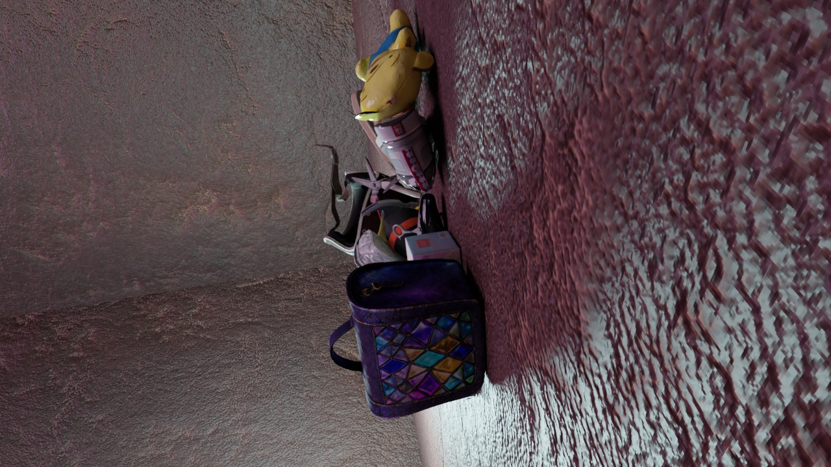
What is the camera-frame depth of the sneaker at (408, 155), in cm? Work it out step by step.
Opposite edges: (396, 115), (426, 191)
Physical span across the view: about 14.0 cm
Apparent span = sqrt((426 - 396)^2 + (191 - 115)^2) = 82 px
Focal length: about 600 px
Depth = focal length * physical span / apparent span = 600 * 14.0 / 82 = 102.4 cm
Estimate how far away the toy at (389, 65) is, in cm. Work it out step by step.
Opposite edges: (414, 33), (355, 117)
Physical span across the view: about 16.9 cm
Apparent span = sqrt((414 - 355)^2 + (117 - 33)^2) = 103 px
Depth = focal length * physical span / apparent span = 600 * 16.9 / 103 = 98.4 cm
